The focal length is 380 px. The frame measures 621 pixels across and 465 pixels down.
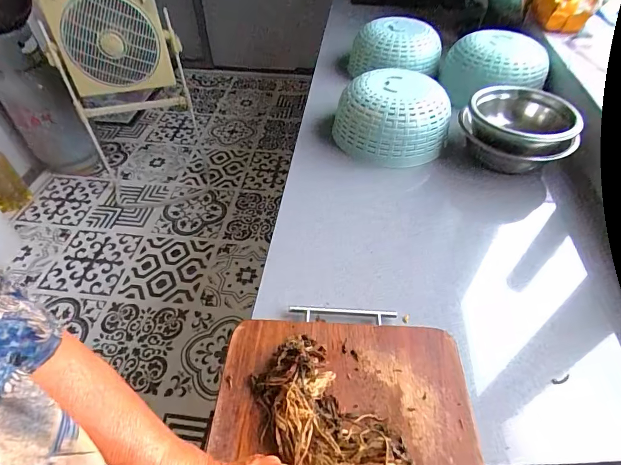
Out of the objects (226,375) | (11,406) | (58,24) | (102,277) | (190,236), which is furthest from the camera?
(190,236)

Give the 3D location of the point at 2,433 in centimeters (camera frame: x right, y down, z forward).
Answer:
(-15.2, 9.9, 18.8)

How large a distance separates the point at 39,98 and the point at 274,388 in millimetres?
1829

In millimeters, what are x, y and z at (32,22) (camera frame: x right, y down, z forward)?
(-1147, -866, 1572)

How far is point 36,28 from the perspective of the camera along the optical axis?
5.122 ft

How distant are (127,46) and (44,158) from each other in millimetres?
866

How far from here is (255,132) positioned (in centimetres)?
239.6

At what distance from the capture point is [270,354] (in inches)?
18.07

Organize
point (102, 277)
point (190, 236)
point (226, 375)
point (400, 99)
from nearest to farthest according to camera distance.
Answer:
point (226, 375) → point (400, 99) → point (102, 277) → point (190, 236)

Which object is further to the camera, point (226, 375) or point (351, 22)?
point (351, 22)

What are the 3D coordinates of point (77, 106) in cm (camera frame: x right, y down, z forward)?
(-101.2, -54.8, 165.6)

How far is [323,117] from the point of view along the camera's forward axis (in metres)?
0.925

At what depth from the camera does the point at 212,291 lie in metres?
1.553

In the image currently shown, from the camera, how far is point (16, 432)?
7.53 inches

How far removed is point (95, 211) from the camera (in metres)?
1.846

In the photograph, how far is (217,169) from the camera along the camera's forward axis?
2094 mm

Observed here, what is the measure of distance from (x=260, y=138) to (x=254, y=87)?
60.6 centimetres

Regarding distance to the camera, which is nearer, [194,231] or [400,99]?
[400,99]

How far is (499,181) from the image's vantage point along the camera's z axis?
845mm

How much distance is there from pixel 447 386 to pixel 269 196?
5.247ft

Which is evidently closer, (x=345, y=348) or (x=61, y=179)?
(x=345, y=348)

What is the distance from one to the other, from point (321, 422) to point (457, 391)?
15.7 centimetres

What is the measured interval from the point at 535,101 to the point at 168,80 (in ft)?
4.620
